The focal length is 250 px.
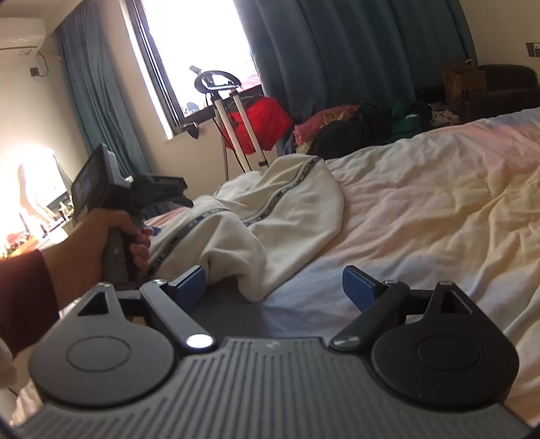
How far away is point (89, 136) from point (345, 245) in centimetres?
213.9

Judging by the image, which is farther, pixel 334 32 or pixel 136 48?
pixel 136 48

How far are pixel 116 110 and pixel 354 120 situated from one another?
165.8cm

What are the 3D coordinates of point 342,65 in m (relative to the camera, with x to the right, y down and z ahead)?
(0.377, -0.833, 1.169)

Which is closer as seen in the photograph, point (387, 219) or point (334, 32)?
point (387, 219)

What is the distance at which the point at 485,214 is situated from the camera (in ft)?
0.77

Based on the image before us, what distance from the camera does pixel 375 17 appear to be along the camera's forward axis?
0.99 metres

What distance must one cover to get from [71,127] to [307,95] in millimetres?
1843

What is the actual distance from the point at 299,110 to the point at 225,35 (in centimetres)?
76.5

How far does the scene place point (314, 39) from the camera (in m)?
1.12

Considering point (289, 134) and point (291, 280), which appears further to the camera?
point (289, 134)

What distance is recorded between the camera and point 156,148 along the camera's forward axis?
168.3 cm

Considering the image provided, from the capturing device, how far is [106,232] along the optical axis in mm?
226

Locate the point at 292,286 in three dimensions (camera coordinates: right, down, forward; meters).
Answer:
(0.020, 0.077, 0.267)

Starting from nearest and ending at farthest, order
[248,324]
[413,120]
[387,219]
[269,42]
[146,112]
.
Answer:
1. [248,324]
2. [387,219]
3. [413,120]
4. [269,42]
5. [146,112]

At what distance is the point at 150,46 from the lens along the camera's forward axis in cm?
138.1

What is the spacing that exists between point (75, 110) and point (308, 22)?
1869 mm

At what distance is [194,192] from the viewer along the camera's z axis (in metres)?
1.79

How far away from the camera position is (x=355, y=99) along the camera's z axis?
4.073 ft

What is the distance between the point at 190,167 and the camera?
171.6 centimetres

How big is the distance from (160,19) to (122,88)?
2.004ft

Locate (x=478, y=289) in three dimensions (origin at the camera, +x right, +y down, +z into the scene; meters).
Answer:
(0.186, 0.067, 0.165)

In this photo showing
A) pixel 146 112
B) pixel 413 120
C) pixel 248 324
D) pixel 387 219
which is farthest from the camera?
pixel 146 112
